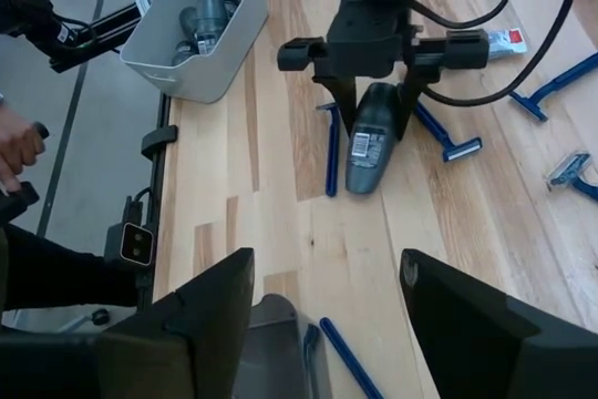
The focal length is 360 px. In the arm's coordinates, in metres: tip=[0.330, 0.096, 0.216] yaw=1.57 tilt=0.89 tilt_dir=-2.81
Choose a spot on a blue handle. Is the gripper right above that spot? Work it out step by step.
Blue handle: at (353, 365)
Spot straight below the gripper: (409, 337)
Gap right in the image ~ -0.047 m
Gap up in the image ~ -0.021 m
Image right, in the arm's axes = (cos(yaw), sin(yaw)) = (cos(1.57), sin(1.57)) = (0.001, 1.000)
Image up, in the arm's axes = (-sin(yaw), cos(yaw)) = (-1.000, 0.001)
Move = gap right * image right + gap up * image up = -0.047 * (0.001, 1.000) + (-0.021) * (-1.000, 0.001) = (0.021, -0.047) m
New position = tip + move = (0.330, 0.096) + (0.021, -0.047) = (0.351, 0.049) m
Length of the move = sqrt(0.021**2 + (-0.047)**2) = 0.051 m
Lined up (within 0.02 m)? 0.051 >= 0.02, so no
